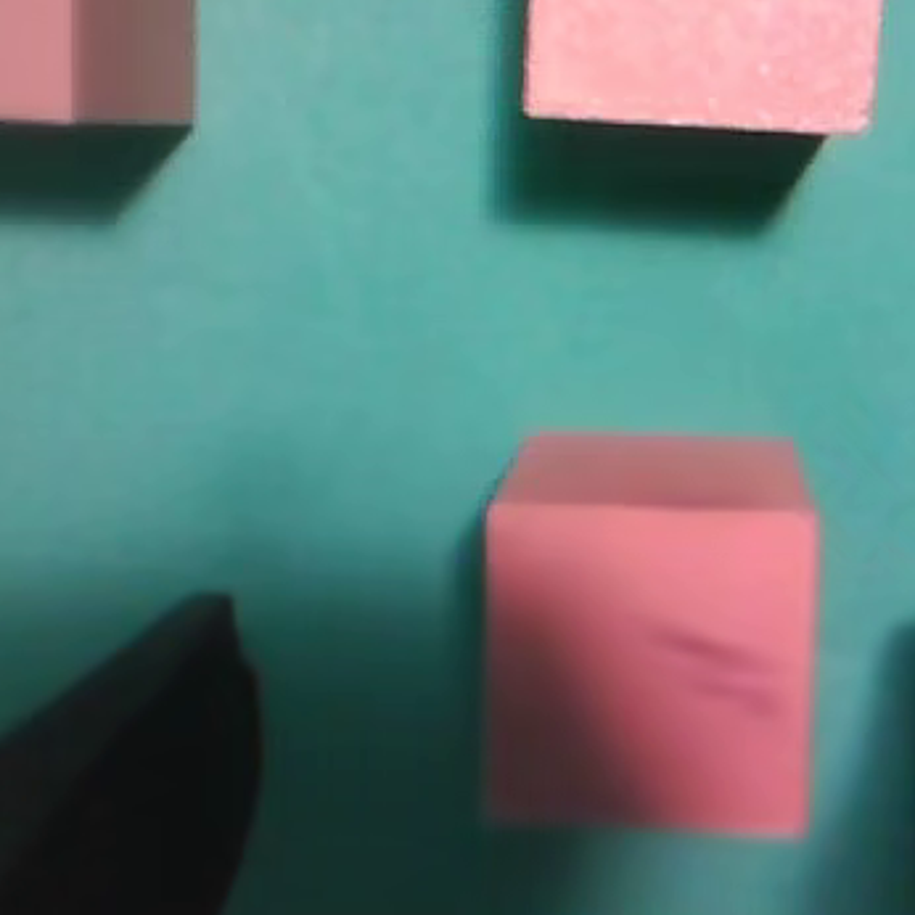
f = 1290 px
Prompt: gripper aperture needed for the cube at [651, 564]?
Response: 29 millimetres

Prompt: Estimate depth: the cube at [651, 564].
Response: 114 millimetres

